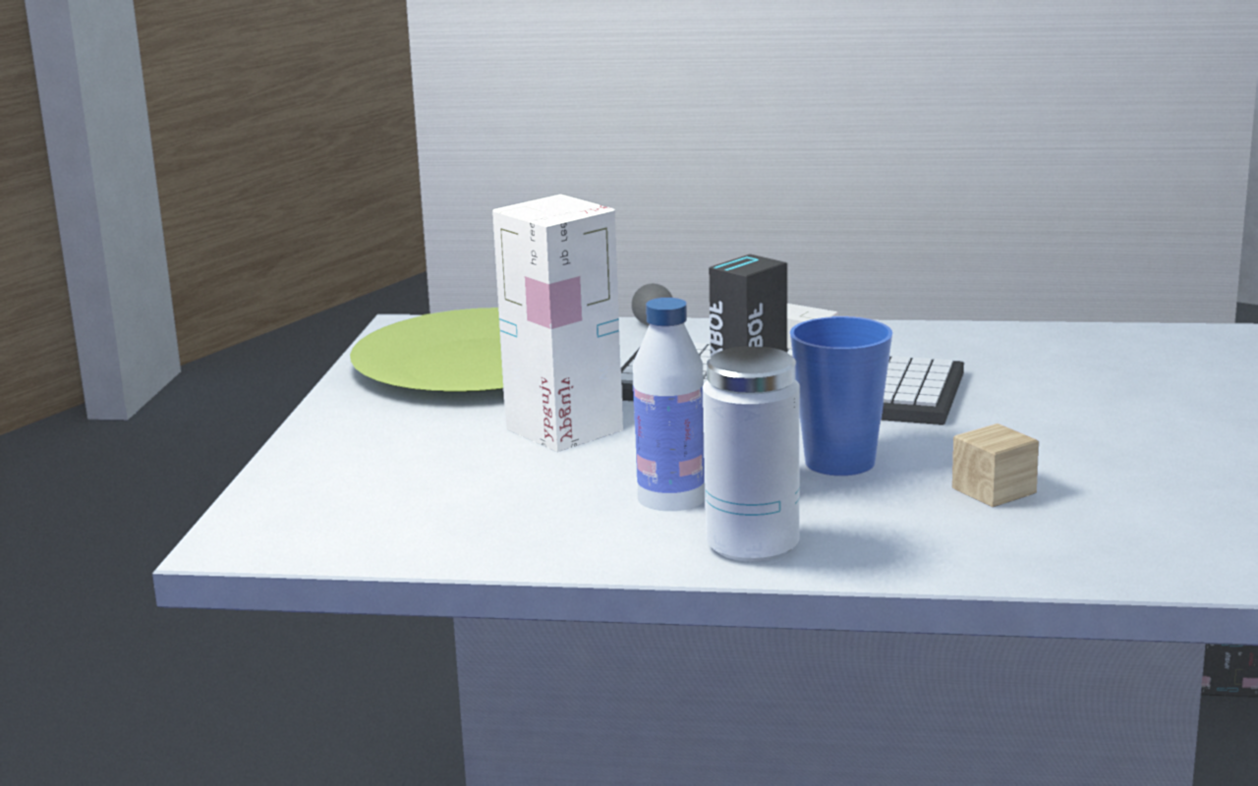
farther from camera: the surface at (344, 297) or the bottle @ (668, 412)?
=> the surface at (344, 297)
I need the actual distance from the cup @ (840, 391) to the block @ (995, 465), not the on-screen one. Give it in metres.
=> 0.13 m
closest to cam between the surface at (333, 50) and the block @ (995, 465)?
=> the block @ (995, 465)
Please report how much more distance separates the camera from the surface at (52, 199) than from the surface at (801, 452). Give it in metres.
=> 2.63 m
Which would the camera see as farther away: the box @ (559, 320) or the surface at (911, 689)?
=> the surface at (911, 689)
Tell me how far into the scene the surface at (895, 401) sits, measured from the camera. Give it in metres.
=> 1.49 m
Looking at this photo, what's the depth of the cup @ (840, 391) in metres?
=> 1.35 m
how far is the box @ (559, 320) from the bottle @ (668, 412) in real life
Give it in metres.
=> 0.16 m
